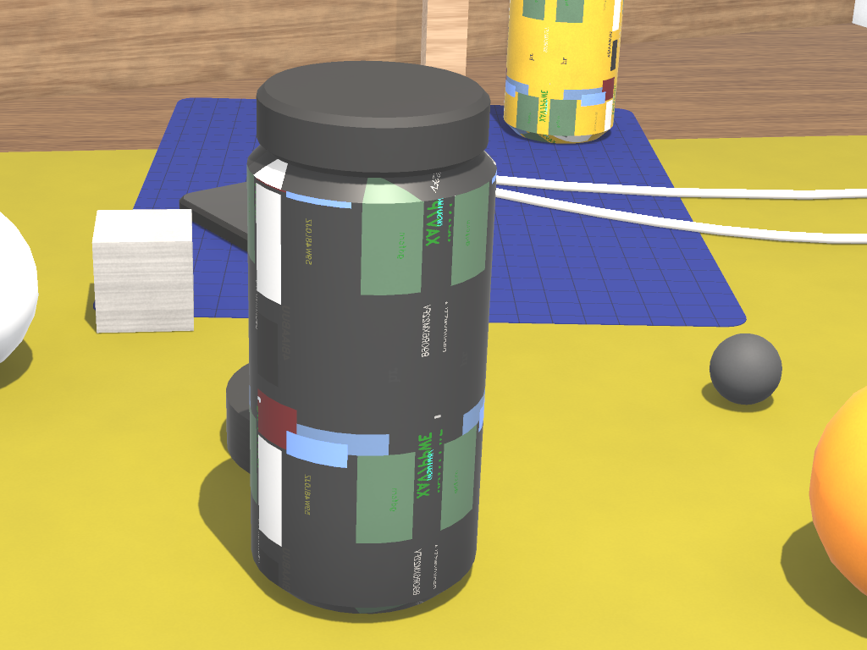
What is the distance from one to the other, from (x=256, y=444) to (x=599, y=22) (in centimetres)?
45.8

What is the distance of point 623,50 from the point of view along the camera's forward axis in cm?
497.1

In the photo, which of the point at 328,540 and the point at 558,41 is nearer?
the point at 328,540

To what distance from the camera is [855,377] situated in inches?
23.14

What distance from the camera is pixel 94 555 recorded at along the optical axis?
45.6 cm

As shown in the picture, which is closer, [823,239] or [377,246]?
[377,246]

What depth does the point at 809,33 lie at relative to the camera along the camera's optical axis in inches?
208.30

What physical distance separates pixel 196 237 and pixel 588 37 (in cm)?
25.0

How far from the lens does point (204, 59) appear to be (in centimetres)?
441.0

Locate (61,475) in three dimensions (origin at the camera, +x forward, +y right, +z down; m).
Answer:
(0.499, -0.117, 0.047)

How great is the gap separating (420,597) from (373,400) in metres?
0.063

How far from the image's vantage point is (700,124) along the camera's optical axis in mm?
4218

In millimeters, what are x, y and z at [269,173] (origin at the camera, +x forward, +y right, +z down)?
(393, -41, -38)

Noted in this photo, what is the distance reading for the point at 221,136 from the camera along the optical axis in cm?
84.0

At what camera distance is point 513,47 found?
2.761 feet

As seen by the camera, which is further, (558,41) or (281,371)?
(558,41)

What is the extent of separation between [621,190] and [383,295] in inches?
15.77
